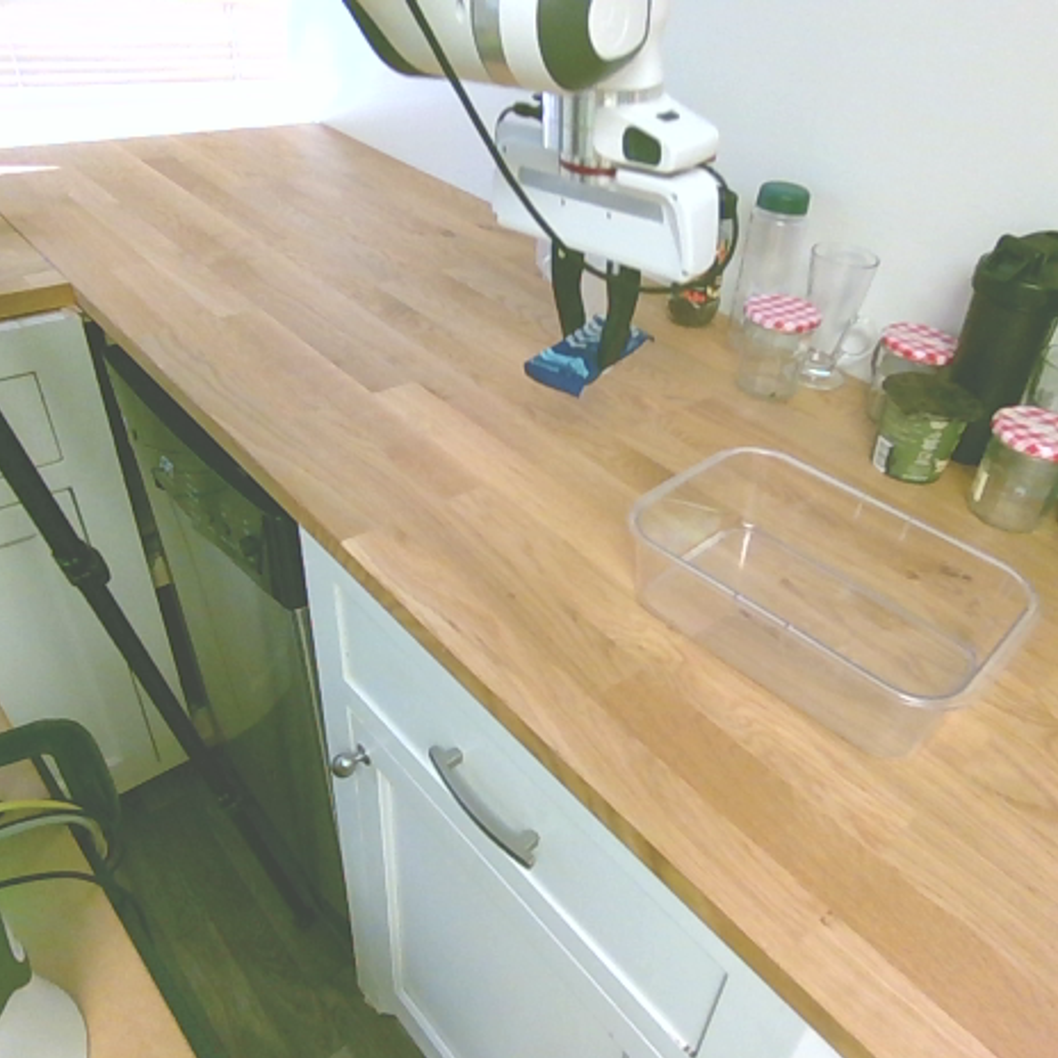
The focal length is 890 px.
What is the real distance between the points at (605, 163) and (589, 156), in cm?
1.7
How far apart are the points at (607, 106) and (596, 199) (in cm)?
7.6
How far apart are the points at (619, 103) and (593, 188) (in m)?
0.072
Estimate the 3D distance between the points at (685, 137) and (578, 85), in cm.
9.4
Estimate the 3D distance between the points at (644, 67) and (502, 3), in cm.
12.8
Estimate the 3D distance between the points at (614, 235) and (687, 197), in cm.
7.7
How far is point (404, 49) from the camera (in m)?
0.557
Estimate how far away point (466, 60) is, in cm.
54.0
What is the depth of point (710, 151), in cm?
61.0
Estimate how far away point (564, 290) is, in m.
0.731
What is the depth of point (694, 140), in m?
0.598
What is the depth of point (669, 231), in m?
0.634
